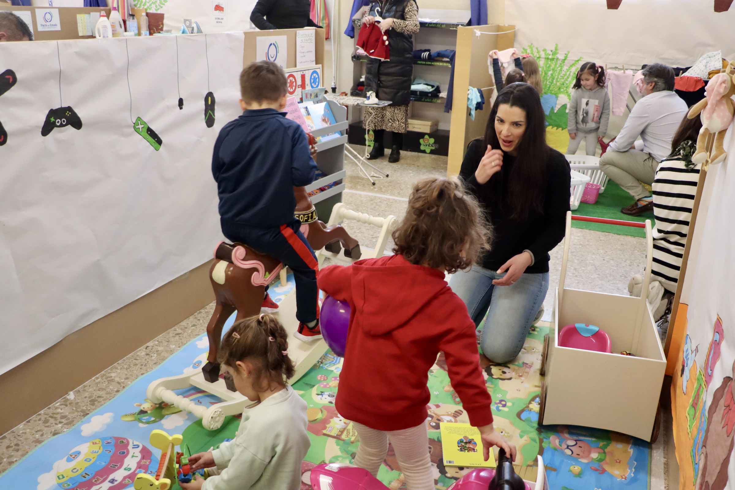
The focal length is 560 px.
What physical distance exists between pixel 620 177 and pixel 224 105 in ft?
11.2

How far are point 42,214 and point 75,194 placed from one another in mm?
154

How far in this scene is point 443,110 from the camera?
6.49 m

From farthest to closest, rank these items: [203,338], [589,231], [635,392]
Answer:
[589,231], [203,338], [635,392]

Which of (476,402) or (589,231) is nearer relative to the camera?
(476,402)

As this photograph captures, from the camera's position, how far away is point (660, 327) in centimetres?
272

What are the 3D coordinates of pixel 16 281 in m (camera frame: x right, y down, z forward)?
(-1.24, 0.13, 2.00)

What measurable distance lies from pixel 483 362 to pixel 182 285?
1.52 metres

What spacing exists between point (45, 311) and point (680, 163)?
2.85m

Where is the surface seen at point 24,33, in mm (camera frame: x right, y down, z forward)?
(-1608, -993, 2645)

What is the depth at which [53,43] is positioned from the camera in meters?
2.01

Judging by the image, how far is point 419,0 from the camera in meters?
6.25

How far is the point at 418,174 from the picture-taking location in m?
5.51

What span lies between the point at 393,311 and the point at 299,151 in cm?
101

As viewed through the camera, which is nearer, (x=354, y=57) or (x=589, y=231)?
(x=589, y=231)

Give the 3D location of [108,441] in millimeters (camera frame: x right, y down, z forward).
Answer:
(-919, 697, 1998)

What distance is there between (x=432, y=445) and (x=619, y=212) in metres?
3.33

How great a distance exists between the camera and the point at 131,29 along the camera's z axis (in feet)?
9.95

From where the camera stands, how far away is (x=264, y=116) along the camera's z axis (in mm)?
2160

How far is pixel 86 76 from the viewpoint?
214 centimetres

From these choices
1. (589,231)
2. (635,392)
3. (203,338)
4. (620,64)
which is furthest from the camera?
(620,64)

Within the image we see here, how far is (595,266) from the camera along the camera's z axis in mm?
3643

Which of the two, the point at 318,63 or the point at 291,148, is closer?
the point at 291,148
